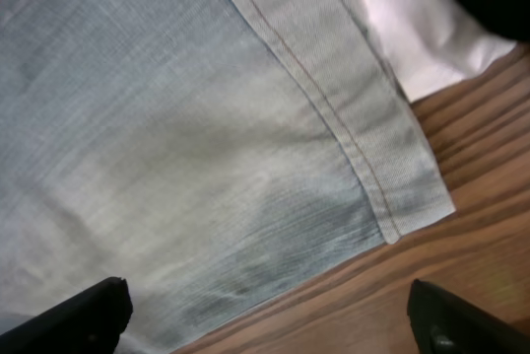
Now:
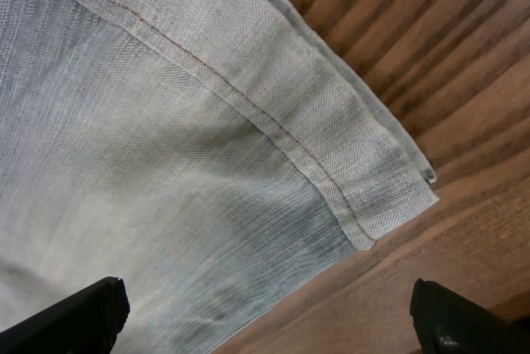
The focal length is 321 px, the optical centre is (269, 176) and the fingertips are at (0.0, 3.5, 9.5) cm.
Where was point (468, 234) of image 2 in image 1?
[446, 279]
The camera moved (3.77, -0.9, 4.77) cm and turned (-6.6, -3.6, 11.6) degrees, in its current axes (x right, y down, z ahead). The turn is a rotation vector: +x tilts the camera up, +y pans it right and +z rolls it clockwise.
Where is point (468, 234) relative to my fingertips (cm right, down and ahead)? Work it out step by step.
In image 1: (446, 279)
Lens distortion: small
Without the rotation = (446, 279) rotated by (6.6, 3.6, -11.6) degrees = (482, 203)
Parallax in y = 203 − 234 = -31 px
Pixels from centre = 203 − 176 = 27 px
Depth = (focal length × move down − pixels from centre × move ahead) / parallax = (321 × (-0.9) − 27 × 4.77) / (-31) = (-288.9 − 128.79) / (-31) = -417.69 / (-31) = 13.5 cm
Right of the camera = (x − centre x) × depth / focal length = (468 − 269) × 13.5 / 321 = 8.4 cm
Down from the camera = (y − centre y) × depth / focal length = (234 − 176) × 13.5 / 321 = 2.4 cm
From the fingertips = (right, down, depth) − fingertips = (8.4, 2.4, 13.5) − (0.0, 3.5, 9.5) = (8.4, -1.1, 4.0) cm
Between the fingers? no
